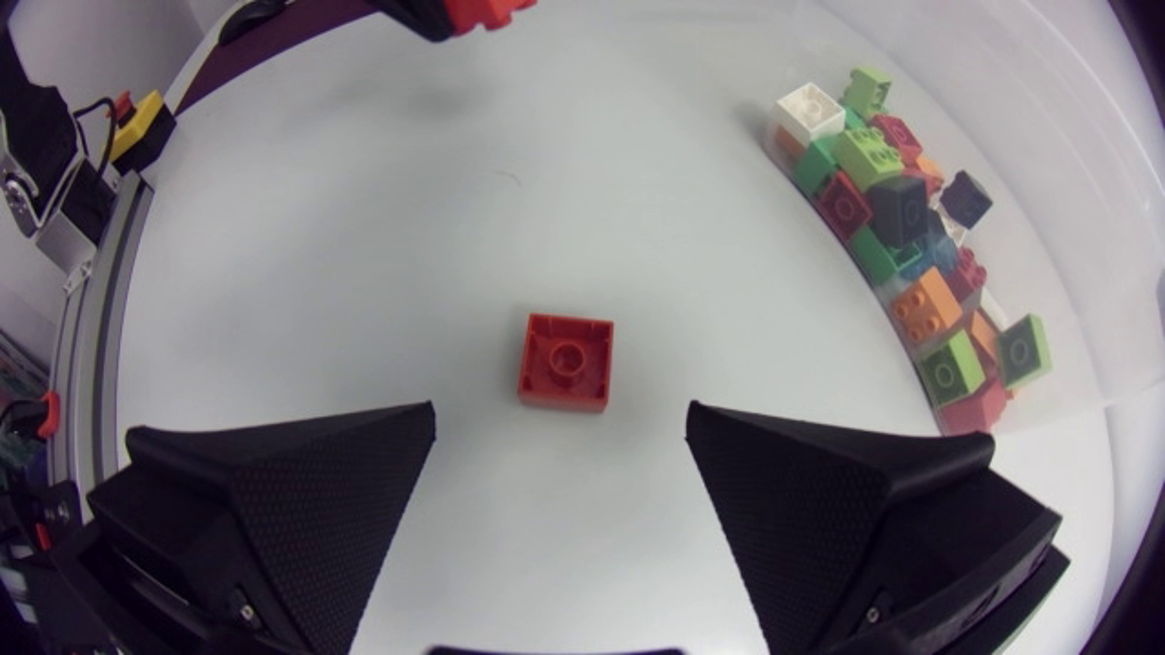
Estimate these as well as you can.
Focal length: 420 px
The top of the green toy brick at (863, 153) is six centimetres above the work surface.
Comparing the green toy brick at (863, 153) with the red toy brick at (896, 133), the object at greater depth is the red toy brick.
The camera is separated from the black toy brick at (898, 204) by fifteen centimetres.
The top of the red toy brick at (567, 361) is two centimetres above the work surface.
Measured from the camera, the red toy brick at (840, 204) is nineteen centimetres away.
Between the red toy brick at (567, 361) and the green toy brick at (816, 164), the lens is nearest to the red toy brick.
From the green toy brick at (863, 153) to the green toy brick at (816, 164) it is three centimetres.
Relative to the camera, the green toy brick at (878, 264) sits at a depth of eighteen centimetres.
